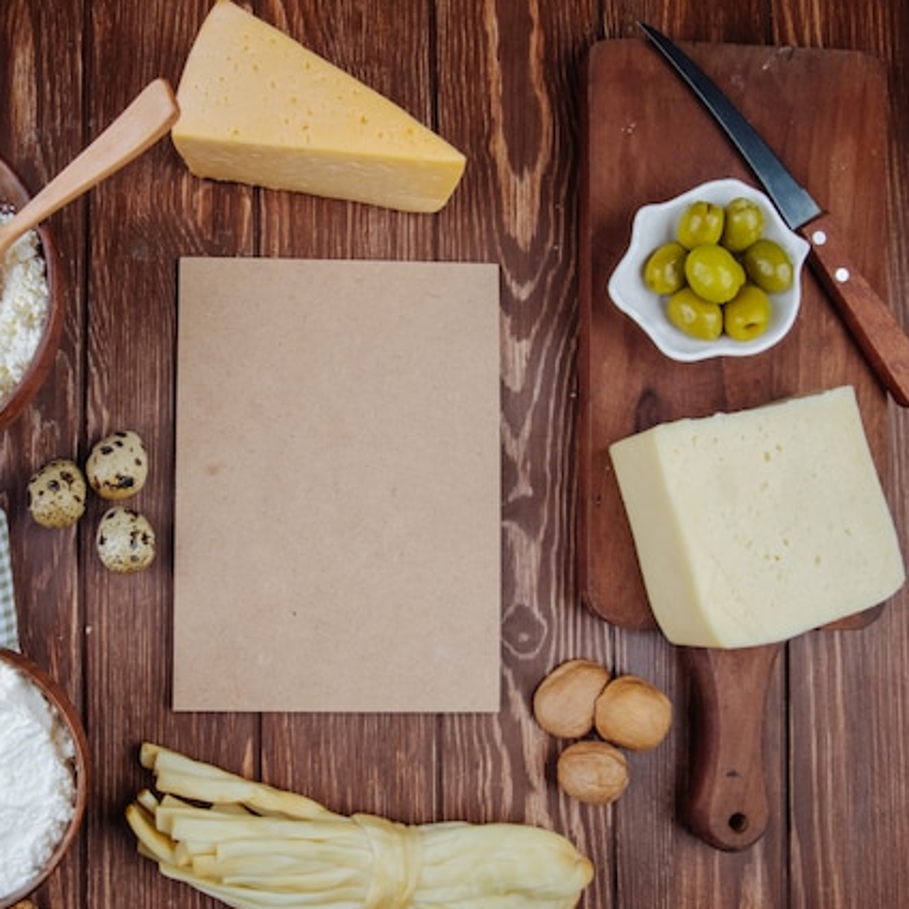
the hard cheese block near (760,522) depth (from camera) ... 0.767 m
distance camera to the wooden spoon near (58,194) ... 0.705 m
lens-to-yellow cheese wedge near (301,123) distance ... 0.772 m
real distance the braided string cheese near (354,865) to the hard cheese block near (760,522) ... 0.245 m
